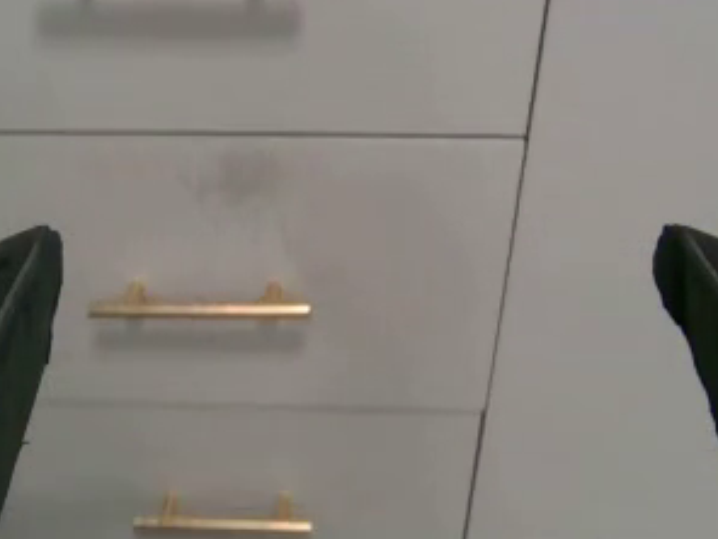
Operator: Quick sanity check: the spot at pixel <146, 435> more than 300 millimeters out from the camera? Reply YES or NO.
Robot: YES
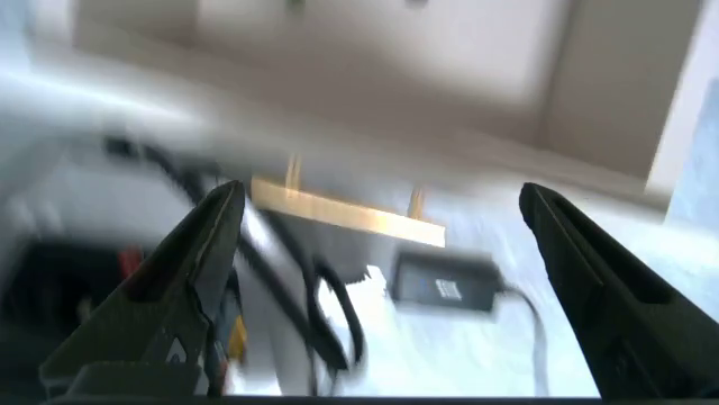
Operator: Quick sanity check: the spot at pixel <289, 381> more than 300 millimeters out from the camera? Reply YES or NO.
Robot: YES
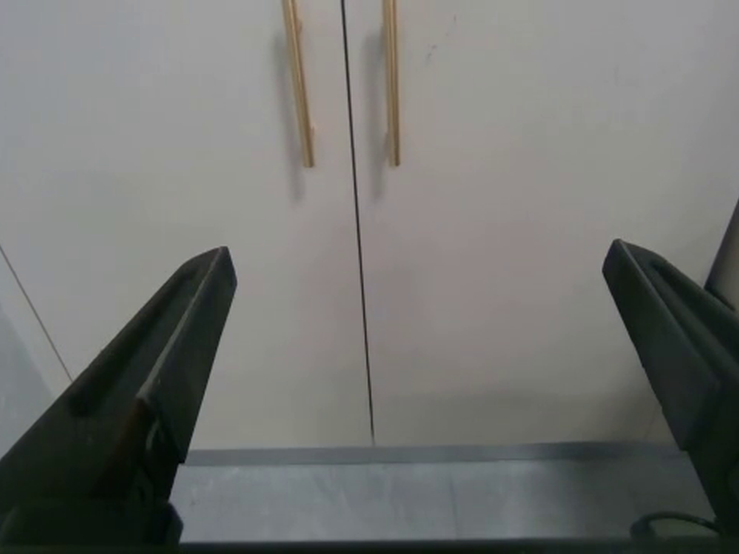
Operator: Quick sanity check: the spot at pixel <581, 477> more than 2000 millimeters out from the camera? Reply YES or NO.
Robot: NO
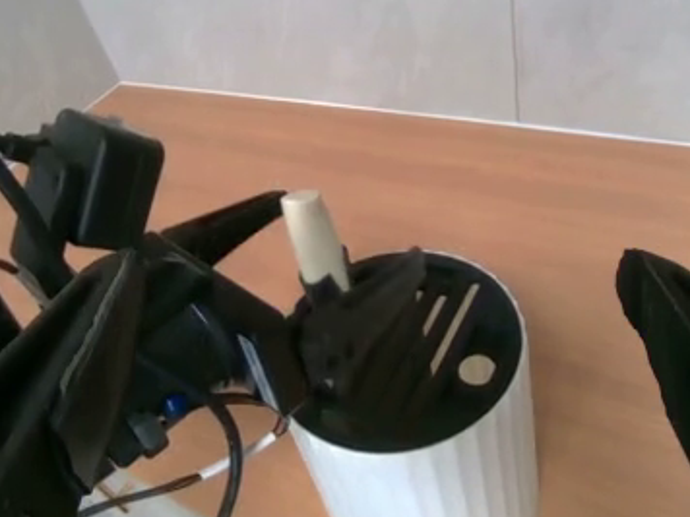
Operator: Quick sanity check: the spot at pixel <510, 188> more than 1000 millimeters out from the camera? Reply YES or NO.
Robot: NO
